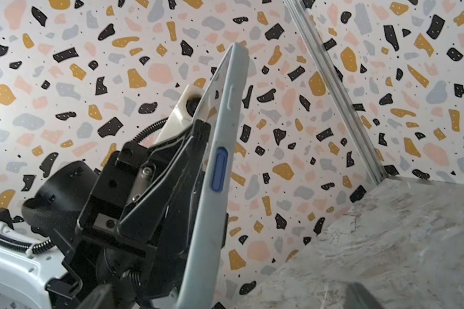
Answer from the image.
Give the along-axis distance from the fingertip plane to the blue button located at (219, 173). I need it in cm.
around 4.1 centimetres

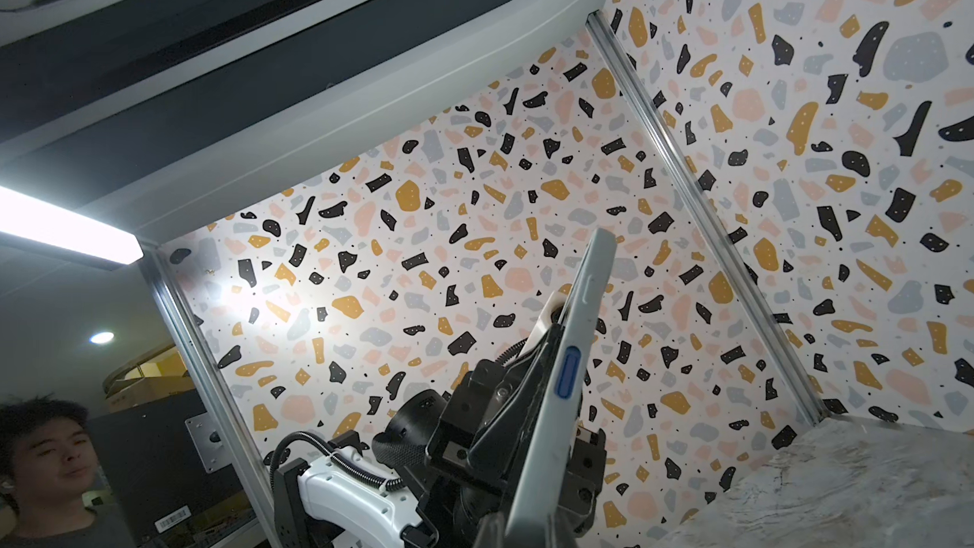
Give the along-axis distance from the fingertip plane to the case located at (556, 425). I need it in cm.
around 2.4 centimetres

